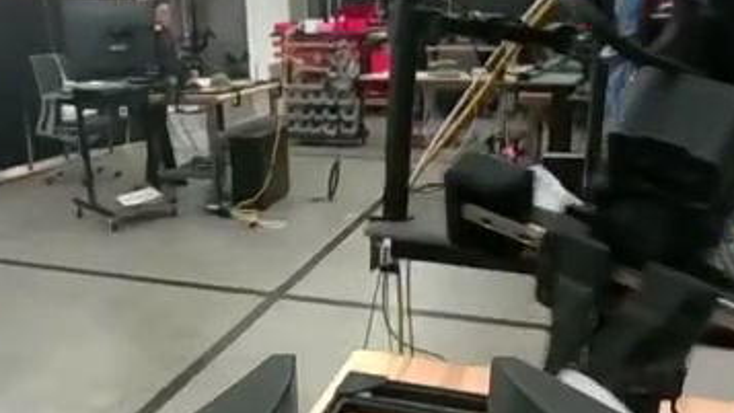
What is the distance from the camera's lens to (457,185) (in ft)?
1.058

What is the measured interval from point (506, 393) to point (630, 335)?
0.182 meters

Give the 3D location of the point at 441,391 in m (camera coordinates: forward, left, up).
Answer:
(1.088, -0.122, -0.307)

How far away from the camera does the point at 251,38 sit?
18.485ft

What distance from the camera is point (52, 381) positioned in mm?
2559

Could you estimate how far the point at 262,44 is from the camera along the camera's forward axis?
5.639 m

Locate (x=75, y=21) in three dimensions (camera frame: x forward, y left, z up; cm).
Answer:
(462.1, 202.3, 127.4)

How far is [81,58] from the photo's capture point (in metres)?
4.646

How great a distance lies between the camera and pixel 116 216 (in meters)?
4.456

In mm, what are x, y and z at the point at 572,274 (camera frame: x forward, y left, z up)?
(278, -85, -29)

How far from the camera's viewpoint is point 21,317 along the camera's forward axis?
3.099m

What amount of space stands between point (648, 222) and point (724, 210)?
2.7 centimetres

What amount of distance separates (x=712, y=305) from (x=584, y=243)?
0.053 meters

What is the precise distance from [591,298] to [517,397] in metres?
0.192

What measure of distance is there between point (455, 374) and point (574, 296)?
0.924 metres

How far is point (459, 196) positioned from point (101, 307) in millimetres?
3228

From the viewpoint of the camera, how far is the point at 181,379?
2583mm

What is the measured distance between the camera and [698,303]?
258 mm
